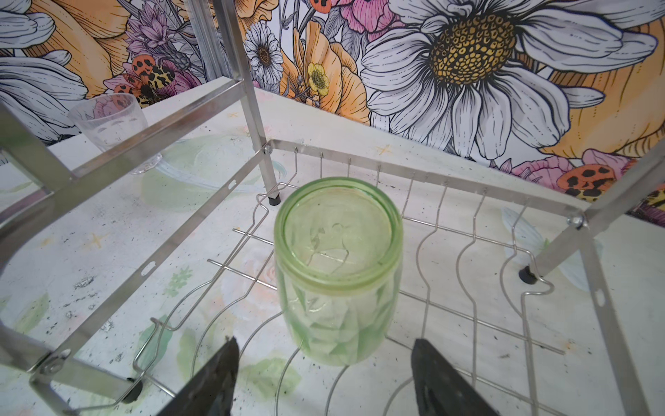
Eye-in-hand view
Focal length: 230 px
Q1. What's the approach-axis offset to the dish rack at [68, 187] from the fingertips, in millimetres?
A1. 58

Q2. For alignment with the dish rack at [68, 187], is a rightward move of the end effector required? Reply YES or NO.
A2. NO

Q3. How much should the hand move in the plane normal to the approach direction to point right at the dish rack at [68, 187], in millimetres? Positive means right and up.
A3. [-135, 47]

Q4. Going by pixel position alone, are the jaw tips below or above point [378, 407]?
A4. above

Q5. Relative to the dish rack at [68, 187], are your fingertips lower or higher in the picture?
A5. lower

